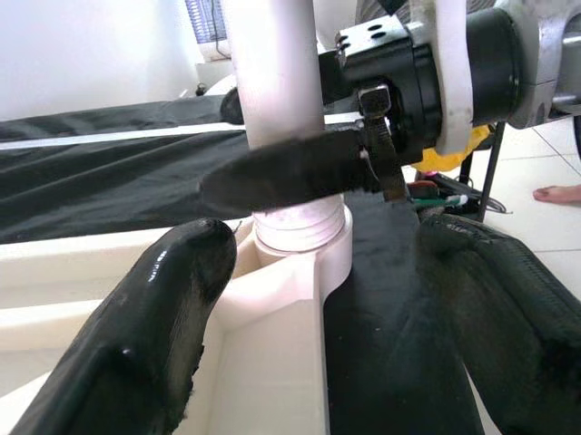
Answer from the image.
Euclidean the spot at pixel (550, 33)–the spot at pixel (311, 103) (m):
0.090
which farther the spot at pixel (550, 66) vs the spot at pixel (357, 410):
spot at pixel (357, 410)
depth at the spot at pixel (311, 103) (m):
0.166
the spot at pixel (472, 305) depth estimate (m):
0.074
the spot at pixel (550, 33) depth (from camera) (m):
0.125
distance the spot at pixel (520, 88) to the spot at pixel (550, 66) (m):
0.011
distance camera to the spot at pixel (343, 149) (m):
0.150
